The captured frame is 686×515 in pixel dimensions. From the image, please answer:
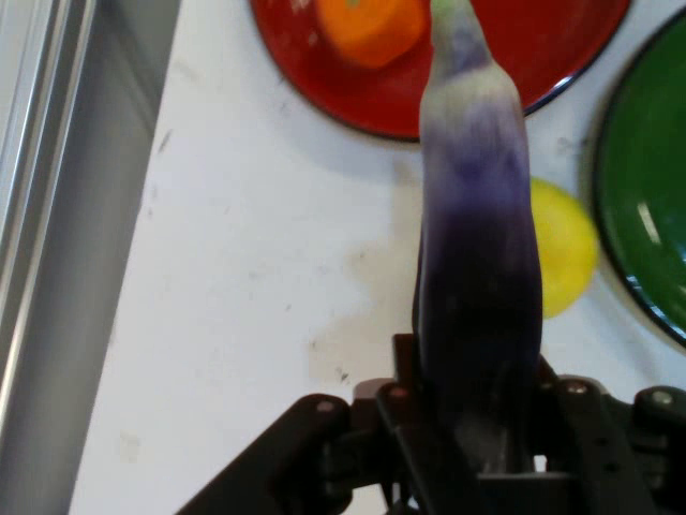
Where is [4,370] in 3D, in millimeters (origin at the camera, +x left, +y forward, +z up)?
(265, 511, -89)

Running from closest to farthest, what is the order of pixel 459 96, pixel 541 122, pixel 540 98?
pixel 459 96
pixel 540 98
pixel 541 122

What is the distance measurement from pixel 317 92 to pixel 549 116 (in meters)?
0.146

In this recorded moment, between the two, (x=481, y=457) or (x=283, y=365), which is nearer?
(x=481, y=457)

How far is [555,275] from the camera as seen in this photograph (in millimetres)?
338

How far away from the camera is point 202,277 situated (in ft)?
1.550

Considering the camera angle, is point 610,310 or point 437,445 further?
point 610,310

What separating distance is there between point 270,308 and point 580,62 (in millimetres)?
250

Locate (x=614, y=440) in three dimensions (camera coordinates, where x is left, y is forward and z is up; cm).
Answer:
(-4.6, 11.1, -3.1)

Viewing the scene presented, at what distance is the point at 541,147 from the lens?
403mm

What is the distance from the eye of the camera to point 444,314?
0.144 meters

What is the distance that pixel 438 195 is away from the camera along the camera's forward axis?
14.3 cm

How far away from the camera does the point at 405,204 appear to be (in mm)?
428

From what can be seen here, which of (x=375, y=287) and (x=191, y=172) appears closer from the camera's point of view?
(x=375, y=287)

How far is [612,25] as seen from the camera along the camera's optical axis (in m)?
0.356

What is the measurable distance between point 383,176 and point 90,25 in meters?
0.261

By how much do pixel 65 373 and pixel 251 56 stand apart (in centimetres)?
31.8

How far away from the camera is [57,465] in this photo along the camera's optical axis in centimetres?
59.0

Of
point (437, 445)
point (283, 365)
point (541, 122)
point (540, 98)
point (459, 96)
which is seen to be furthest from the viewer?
point (283, 365)

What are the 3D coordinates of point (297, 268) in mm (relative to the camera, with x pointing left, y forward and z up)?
(32, 450, -8)

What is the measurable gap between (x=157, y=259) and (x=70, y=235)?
0.312ft

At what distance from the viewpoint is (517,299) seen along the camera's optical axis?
0.140m

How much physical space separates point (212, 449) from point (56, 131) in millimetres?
269
